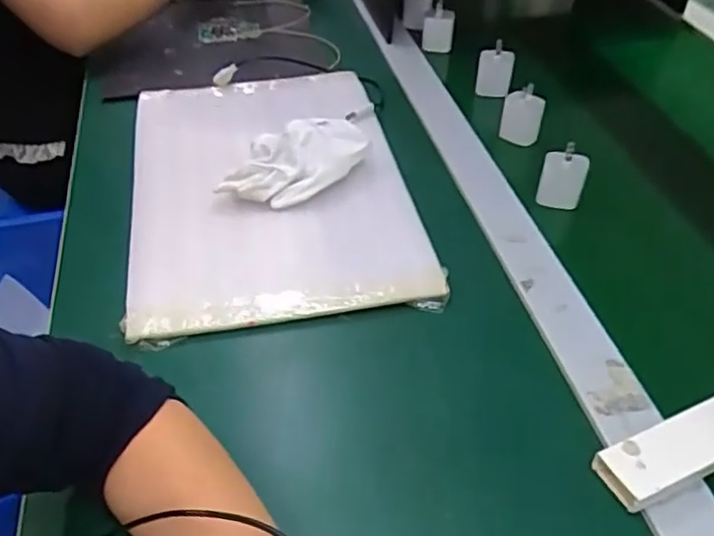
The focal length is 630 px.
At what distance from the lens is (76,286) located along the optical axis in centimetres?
84.1

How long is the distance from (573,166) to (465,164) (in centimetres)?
11.3

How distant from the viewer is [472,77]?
2.799 ft

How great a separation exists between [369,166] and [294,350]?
0.241 metres

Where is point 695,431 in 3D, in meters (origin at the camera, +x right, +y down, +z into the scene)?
(0.228, 0.111, 0.426)

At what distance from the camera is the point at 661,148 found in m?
0.858

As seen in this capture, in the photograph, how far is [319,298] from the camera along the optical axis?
0.531 m

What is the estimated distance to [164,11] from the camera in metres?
0.916

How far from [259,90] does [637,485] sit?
1.991 ft

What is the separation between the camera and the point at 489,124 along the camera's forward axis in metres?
0.844

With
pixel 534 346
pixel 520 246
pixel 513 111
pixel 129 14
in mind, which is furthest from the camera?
pixel 129 14

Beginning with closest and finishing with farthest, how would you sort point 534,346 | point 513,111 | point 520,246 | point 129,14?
point 534,346 → point 520,246 → point 513,111 → point 129,14

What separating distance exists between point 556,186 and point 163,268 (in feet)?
1.417

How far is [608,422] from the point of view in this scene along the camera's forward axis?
0.464 meters

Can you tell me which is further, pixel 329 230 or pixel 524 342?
pixel 329 230

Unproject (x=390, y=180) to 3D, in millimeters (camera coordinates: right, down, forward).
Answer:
(34, -87, 645)

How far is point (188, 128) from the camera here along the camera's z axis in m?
0.770

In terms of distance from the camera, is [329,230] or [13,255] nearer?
[329,230]

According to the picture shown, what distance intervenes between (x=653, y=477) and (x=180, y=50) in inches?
30.58

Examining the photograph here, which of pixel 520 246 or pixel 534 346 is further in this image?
pixel 520 246

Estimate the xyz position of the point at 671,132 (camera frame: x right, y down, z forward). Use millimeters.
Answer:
(411, -176, 862)

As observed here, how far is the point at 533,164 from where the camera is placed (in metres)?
0.764

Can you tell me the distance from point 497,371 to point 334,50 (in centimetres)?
53.7
